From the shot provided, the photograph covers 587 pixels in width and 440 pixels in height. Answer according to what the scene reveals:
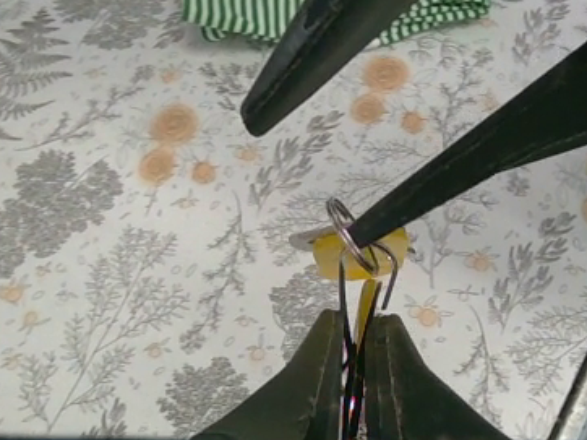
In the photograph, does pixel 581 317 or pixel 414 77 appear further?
pixel 414 77

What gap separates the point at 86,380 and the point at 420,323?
0.23 m

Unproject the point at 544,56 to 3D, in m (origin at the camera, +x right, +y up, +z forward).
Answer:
(0.219, 0.144, 0.535)

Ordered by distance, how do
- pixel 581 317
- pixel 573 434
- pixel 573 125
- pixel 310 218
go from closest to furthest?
pixel 573 125 < pixel 573 434 < pixel 581 317 < pixel 310 218

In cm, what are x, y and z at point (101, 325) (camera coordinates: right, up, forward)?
(-13.6, -7.6, 46.6)

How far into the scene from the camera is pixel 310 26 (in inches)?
4.32

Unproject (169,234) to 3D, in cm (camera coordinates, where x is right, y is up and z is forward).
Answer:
(-9.3, -1.2, 49.3)

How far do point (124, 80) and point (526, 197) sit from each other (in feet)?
1.16

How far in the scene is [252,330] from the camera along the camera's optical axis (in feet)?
1.48

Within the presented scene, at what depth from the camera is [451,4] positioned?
1.793 feet

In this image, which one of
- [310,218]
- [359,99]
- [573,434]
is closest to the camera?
[573,434]

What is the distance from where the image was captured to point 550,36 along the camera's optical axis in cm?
54.5

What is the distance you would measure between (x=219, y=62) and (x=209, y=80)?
0.02 m

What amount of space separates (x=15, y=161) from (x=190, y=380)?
0.24 meters

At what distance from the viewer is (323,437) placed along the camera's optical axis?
3.06 inches

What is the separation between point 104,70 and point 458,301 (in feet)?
1.19

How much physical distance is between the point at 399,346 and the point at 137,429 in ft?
1.17

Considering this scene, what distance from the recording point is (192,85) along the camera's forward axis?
0.56 metres

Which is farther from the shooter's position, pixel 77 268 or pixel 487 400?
pixel 77 268

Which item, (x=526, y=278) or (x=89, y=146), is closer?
(x=526, y=278)

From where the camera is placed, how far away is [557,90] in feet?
0.29

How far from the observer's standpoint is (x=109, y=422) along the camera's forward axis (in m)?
0.43

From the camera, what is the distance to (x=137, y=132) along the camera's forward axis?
541mm
